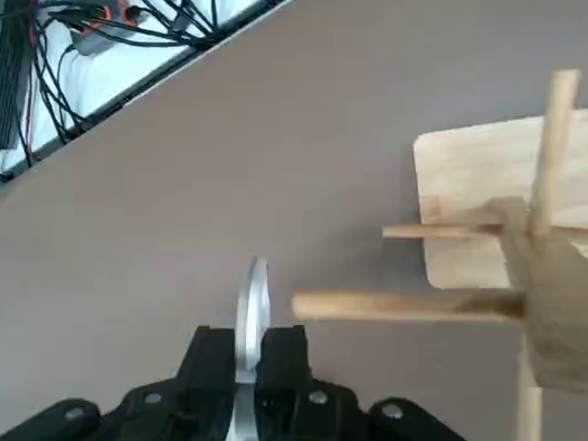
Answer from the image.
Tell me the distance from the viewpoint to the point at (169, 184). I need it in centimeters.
around 57.9 centimeters

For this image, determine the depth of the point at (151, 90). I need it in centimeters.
around 57.1 centimeters

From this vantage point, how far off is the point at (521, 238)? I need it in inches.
around 8.7 inches

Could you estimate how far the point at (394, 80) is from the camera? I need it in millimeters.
around 450 millimeters

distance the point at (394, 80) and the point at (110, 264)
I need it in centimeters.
around 47.5 centimeters

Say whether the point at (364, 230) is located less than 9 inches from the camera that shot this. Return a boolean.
false

